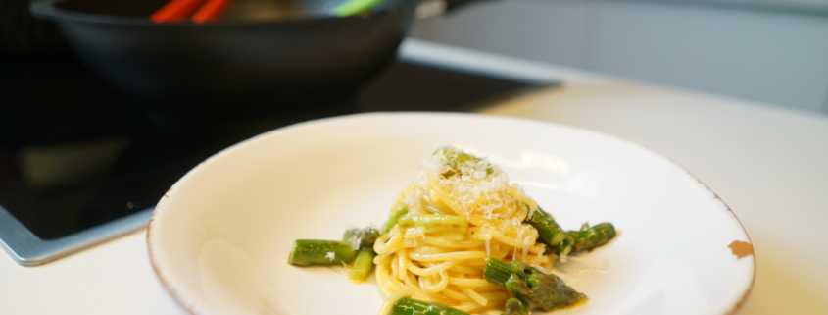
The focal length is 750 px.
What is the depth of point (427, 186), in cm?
34.8
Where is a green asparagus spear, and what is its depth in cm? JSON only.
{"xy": [570, 236], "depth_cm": 34.1}
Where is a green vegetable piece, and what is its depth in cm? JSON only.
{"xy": [434, 223], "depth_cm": 34.2}
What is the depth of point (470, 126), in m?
0.419
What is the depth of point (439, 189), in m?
0.347
